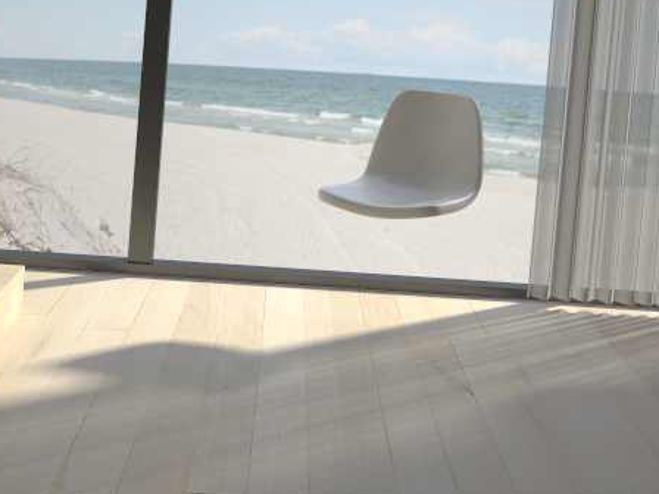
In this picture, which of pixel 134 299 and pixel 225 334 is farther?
pixel 134 299

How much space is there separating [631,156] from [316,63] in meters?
10.4

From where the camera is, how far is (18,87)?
45.6ft

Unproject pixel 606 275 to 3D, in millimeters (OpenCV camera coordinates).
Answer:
(883, 91, 4152)

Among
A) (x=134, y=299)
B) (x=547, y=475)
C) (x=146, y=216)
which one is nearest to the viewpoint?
(x=547, y=475)

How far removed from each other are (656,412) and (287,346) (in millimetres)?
972

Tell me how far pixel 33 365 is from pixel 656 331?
186cm

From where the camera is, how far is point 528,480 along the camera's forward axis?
8.77 ft

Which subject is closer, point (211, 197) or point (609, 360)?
point (609, 360)

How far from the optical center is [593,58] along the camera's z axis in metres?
4.07

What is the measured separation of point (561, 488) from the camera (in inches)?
104

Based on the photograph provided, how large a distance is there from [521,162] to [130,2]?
462 centimetres

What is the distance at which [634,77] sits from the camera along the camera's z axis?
4.07m

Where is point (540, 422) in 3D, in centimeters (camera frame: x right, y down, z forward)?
(48, 40, 304)

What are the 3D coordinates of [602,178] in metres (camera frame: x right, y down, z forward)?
(0.87, -0.22, 4.11)

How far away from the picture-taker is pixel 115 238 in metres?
14.5

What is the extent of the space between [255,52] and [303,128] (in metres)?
1.00

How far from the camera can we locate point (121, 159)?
14322 millimetres

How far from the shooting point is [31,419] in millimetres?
2826

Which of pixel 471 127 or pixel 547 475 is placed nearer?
pixel 547 475

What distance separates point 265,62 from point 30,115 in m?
2.57

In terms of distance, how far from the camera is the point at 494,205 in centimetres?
1445

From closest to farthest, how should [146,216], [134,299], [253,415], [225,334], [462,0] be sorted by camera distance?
[253,415] < [225,334] < [134,299] < [146,216] < [462,0]
